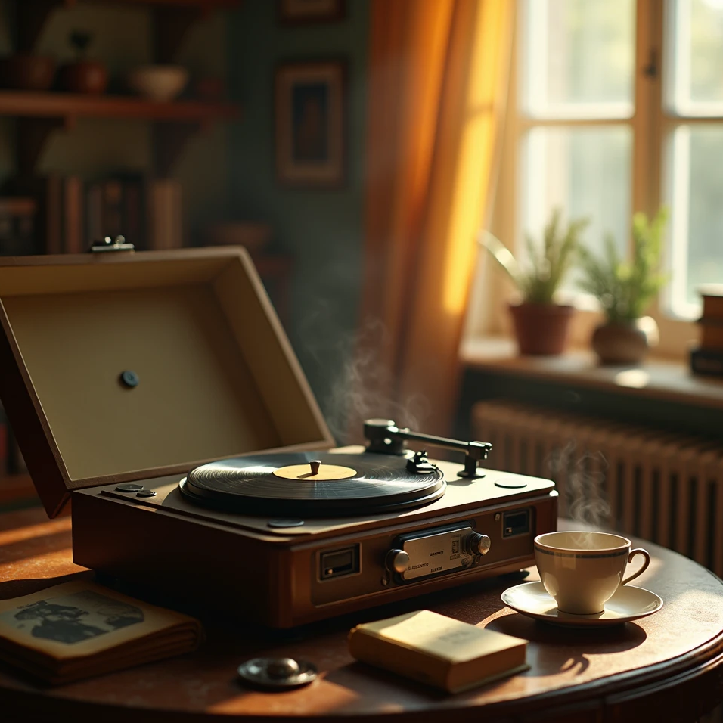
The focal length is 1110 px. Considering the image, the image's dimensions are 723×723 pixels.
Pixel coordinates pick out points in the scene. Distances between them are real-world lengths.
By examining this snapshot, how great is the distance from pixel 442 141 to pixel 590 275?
19.0 inches

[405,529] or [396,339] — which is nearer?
[405,529]

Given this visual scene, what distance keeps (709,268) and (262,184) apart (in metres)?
1.37

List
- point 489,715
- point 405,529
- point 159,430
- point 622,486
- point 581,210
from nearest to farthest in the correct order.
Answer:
point 489,715, point 405,529, point 159,430, point 622,486, point 581,210

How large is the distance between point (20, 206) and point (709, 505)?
5.74ft

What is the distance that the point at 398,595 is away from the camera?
1.19 metres

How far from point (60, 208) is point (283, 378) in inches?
52.4

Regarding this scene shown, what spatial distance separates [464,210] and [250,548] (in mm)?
1679

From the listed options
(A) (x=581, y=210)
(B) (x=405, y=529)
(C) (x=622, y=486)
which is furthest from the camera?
(A) (x=581, y=210)

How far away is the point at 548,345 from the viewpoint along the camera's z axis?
2673 mm

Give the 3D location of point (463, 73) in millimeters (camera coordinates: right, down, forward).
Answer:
(240, -678, 2602)

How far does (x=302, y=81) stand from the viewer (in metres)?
3.13

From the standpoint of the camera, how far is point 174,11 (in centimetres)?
311

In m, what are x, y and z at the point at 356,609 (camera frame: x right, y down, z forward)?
(-0.01, 0.26, 1.16)

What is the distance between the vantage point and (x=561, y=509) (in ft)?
8.29

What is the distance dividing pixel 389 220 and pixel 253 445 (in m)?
1.25

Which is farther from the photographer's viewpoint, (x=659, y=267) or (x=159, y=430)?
(x=659, y=267)

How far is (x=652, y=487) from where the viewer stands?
7.64 feet

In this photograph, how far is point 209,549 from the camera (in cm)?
114

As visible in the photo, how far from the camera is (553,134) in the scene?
9.47 ft

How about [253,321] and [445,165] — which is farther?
[445,165]

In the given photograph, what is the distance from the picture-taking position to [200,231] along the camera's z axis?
10.8 ft

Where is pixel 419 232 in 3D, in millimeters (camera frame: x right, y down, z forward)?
(144, -321, 2755)
